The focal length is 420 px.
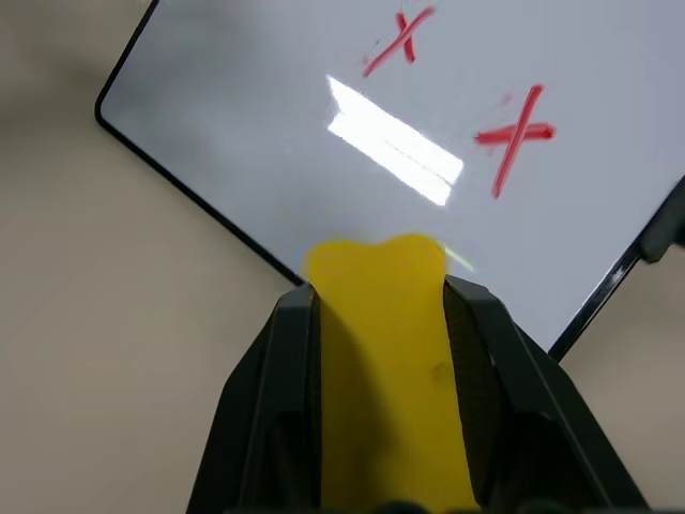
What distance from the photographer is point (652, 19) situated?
161mm

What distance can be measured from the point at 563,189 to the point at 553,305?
46 millimetres

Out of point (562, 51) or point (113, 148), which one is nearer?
point (562, 51)

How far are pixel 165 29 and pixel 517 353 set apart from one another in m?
0.238

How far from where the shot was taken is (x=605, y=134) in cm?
16.3

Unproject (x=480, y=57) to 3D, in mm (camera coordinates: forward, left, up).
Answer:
(177, -60, 84)

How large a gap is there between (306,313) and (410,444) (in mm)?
34

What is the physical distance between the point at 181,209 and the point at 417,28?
0.140 metres

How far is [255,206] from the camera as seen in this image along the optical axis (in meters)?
0.199

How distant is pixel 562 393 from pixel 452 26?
0.555 feet

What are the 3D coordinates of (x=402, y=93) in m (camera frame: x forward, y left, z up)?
(0.185, -0.029, 0.072)

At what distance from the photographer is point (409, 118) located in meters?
0.184

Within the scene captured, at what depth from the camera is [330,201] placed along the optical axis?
0.623 feet

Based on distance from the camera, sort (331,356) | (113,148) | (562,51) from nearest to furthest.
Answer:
(331,356) < (562,51) < (113,148)

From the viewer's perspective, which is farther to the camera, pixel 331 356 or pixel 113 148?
pixel 113 148

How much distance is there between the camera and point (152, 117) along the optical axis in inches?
8.61

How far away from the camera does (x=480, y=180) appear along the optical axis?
17.4 cm

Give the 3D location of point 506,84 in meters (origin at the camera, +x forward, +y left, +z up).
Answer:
(0.174, -0.070, 0.071)

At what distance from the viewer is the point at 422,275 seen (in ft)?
0.311

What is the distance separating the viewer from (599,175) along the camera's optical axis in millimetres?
162

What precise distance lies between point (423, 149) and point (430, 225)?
3.3 centimetres

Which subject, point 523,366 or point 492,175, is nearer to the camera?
point 523,366

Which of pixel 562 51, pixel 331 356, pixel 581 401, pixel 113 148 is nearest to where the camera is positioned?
pixel 581 401
